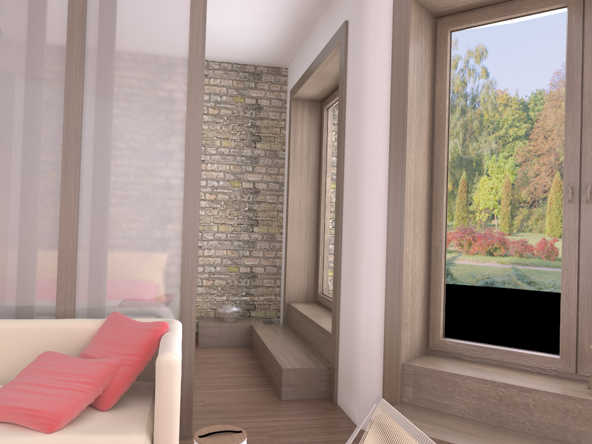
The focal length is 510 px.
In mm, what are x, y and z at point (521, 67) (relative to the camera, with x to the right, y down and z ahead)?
(1388, -951, 3153)

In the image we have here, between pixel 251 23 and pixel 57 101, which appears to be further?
pixel 251 23

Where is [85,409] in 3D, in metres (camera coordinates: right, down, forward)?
(-0.95, 0.84, 2.31)

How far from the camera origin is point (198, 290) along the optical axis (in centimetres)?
593

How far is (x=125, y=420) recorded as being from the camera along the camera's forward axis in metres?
2.21

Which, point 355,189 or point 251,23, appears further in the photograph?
point 251,23

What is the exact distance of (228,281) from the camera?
6.00 m

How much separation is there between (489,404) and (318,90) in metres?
3.58

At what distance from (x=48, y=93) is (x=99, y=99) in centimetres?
30

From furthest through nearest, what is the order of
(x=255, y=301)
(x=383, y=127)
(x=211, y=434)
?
(x=255, y=301) > (x=383, y=127) > (x=211, y=434)

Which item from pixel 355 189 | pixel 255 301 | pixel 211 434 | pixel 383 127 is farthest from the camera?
pixel 255 301

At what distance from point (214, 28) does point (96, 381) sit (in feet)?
12.4

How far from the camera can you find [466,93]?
3353 millimetres

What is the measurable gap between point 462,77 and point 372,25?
2.26ft

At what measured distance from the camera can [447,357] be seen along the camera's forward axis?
11.0 feet

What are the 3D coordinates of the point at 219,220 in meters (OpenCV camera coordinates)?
(-0.89, -0.02, 5.99)

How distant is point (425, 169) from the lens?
3.40 metres

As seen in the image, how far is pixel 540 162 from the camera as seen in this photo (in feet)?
10.1

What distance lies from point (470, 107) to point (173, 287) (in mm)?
2211

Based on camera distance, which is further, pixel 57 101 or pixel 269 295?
pixel 269 295

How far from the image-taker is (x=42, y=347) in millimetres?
2721

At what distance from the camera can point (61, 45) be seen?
10.0 ft

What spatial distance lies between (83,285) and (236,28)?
10.2ft
